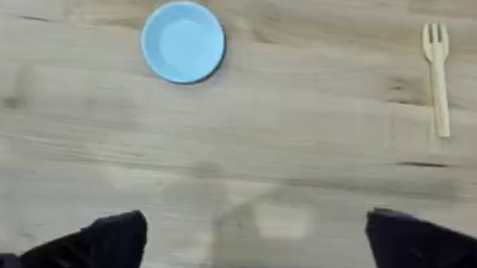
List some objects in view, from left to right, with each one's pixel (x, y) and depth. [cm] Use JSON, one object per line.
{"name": "blue bowl", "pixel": [182, 41], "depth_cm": 47.0}
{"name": "wooden fork", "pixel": [435, 35], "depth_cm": 48.1}

